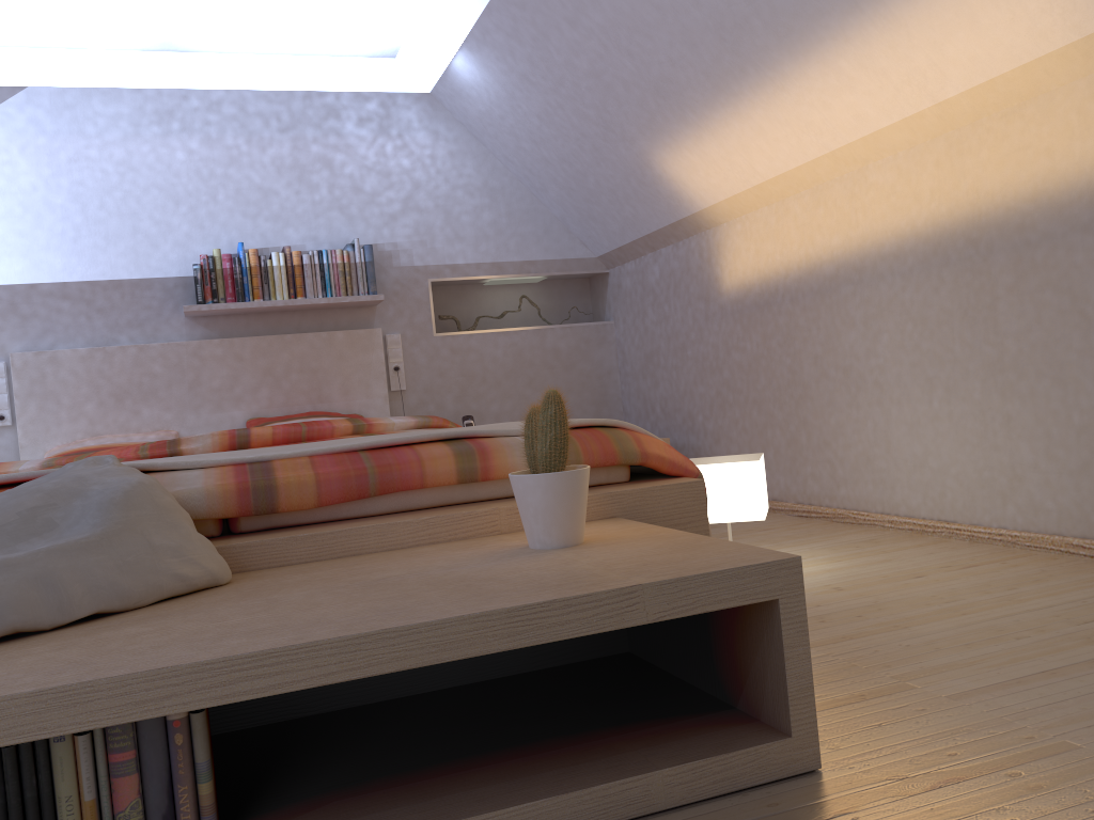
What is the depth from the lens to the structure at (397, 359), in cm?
483.5
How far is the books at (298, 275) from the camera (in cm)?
457.1
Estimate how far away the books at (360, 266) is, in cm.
467.6
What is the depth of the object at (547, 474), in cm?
166.0
